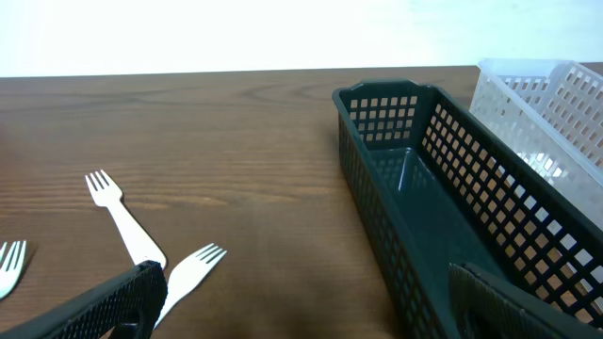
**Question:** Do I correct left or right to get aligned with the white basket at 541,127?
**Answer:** Right.

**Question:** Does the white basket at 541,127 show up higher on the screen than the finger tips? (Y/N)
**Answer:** Y.

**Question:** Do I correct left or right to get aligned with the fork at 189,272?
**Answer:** Left.

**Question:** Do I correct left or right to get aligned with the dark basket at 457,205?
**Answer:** Right.

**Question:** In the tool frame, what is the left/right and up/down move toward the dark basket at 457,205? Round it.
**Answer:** Right 16 cm, then down 10 cm.

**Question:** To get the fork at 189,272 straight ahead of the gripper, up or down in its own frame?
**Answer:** Down.

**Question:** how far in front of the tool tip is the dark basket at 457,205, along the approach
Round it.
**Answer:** 20 cm.

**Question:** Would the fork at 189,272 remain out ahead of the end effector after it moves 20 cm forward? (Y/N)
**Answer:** N.

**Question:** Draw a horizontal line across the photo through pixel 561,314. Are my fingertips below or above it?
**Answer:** Above.

